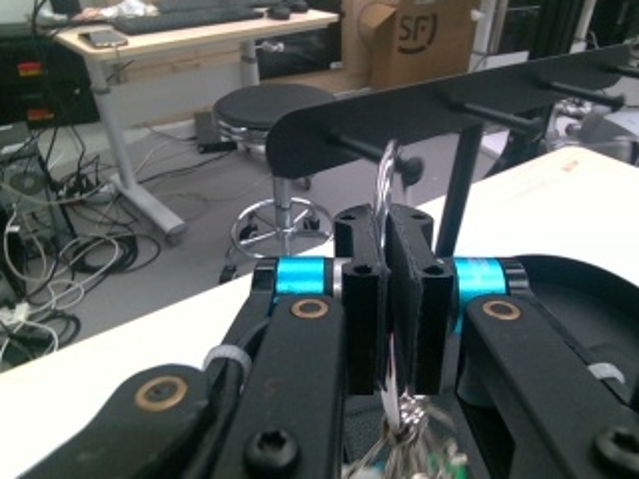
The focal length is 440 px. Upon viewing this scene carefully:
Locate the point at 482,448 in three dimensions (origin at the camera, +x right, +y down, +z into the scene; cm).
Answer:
(2.7, 3.5, 7.0)

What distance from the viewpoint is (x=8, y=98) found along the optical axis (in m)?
2.182

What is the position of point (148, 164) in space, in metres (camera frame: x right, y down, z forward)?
(-0.762, -0.336, 1.980)

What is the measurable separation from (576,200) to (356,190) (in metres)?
1.327

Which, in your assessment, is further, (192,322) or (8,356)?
(8,356)

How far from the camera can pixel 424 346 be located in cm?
8.3

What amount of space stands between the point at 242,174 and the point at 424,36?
1.323 meters

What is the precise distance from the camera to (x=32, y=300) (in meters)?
1.279

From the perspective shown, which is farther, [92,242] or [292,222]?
[92,242]

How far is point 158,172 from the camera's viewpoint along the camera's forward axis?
1.918 m

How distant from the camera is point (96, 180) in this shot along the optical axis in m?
1.789

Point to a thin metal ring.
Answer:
(384,184)

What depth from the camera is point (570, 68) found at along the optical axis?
22.2cm

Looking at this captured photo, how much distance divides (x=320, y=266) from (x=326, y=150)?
74 millimetres

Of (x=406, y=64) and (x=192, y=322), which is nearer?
(x=192, y=322)

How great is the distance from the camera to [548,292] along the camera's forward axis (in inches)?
13.71

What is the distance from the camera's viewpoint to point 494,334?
66 mm

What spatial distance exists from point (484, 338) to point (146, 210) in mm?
1610
